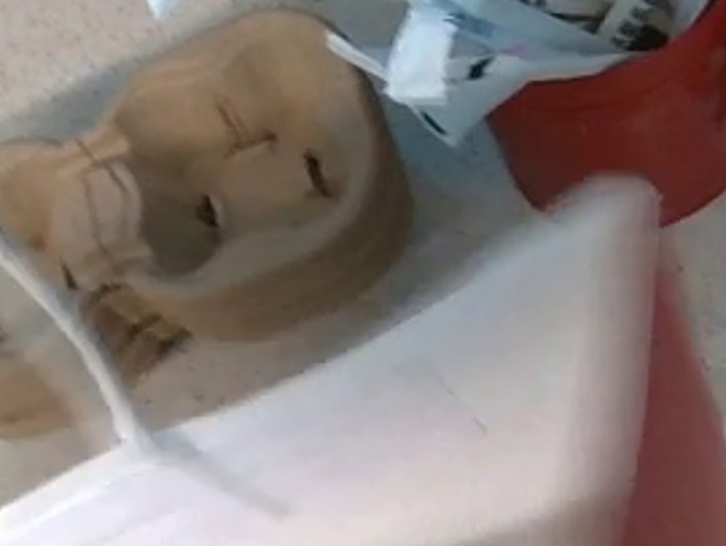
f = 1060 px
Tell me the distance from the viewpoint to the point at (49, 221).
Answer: 42.3 cm.
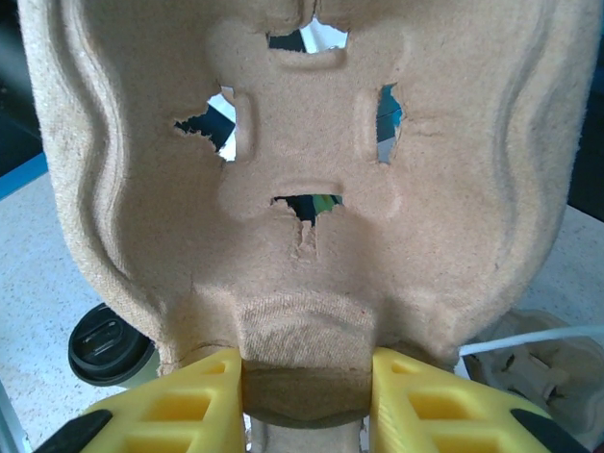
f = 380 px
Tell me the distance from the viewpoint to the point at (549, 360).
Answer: 36.8 cm.
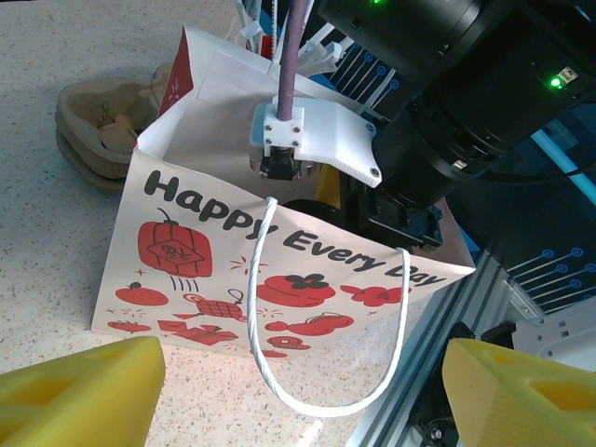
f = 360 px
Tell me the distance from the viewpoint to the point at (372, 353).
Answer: 48.1 cm.
